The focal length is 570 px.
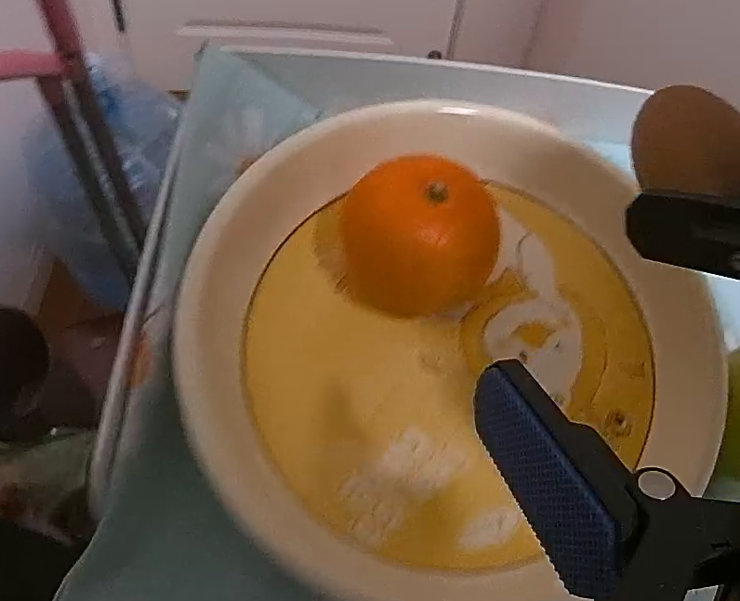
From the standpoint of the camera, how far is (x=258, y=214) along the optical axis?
200mm

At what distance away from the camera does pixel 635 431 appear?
19.9 centimetres

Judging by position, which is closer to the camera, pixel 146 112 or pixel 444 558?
pixel 444 558

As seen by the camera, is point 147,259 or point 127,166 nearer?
point 147,259

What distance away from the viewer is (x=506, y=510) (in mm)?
182

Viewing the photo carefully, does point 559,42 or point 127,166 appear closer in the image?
point 127,166

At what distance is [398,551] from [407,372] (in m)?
0.06

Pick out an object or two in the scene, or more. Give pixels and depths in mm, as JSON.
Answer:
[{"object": "yellow-centred cream plate", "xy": [214, 372], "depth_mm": 169}, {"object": "orange", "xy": [423, 247], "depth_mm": 181}, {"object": "brown kiwi", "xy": [702, 154], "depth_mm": 132}]

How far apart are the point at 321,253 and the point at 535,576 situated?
141mm

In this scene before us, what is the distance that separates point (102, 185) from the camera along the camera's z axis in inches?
18.02

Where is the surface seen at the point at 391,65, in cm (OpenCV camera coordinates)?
(1.2, -10.2, 23.7)

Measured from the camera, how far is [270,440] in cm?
17.9

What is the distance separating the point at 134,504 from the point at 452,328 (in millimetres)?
125

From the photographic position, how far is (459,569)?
0.550 feet

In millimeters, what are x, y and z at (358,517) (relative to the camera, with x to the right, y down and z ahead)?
(-1, 69, 173)

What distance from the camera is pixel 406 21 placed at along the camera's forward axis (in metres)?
1.14

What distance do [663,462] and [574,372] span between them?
0.05m

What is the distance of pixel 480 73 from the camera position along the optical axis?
24.3 cm
